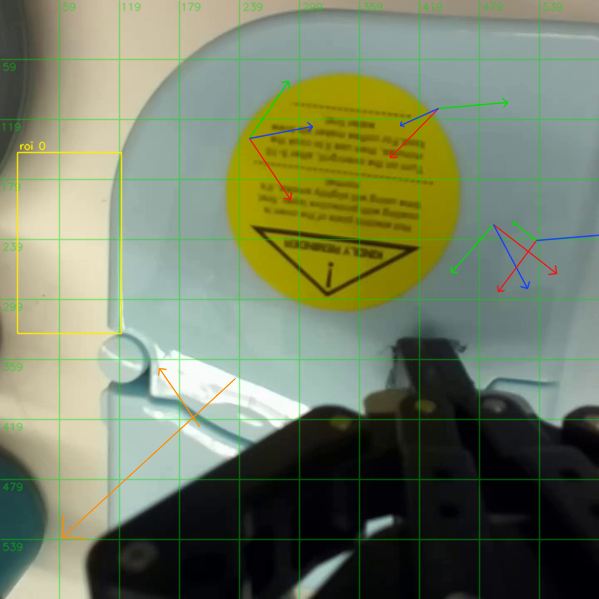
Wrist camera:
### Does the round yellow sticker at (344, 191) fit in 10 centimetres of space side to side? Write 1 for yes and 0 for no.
1

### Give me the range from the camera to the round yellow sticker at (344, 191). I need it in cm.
17.1 centimetres.

